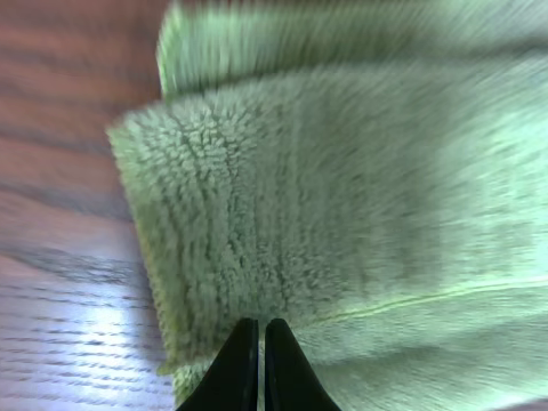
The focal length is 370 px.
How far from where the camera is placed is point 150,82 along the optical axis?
4.04 inches

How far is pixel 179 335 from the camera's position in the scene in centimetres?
10.6

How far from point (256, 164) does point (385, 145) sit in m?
0.038

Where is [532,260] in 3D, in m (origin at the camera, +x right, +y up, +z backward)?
(0.083, -0.018, -0.122)

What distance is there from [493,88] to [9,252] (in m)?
0.149

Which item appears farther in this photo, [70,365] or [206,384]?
[70,365]

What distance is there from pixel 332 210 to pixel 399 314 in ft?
0.133

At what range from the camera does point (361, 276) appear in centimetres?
11.4

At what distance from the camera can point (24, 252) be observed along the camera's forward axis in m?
0.102

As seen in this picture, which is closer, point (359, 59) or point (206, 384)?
point (206, 384)

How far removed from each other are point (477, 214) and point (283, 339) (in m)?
0.077

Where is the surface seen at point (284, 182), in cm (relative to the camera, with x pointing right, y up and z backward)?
(0.3, 0.7, -10.6)

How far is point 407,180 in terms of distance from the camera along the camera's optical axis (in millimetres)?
113

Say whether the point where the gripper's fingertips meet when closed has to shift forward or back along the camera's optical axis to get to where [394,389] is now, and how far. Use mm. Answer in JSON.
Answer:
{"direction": "forward", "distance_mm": 26}

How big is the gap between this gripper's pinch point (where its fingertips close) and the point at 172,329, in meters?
0.027

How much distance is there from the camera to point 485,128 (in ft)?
0.374

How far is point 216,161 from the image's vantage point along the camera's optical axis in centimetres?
10.0

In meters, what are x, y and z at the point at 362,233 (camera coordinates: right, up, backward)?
(0.027, -0.008, -0.113)

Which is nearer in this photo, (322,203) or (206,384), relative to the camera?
(206,384)

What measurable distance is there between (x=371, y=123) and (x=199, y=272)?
0.065 meters

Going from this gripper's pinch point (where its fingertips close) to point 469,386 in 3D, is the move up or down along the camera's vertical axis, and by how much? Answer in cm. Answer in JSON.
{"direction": "down", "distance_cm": 2.5}

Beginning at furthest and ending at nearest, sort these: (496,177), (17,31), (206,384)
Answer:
(496,177)
(17,31)
(206,384)

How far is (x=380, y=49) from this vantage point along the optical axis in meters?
0.106

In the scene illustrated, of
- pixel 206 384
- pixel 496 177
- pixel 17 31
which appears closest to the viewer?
pixel 206 384

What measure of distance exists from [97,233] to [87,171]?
18 millimetres

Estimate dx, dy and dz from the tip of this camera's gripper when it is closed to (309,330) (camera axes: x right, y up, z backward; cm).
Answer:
(1.5, -0.4, -1.8)

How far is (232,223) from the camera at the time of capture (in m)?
0.105
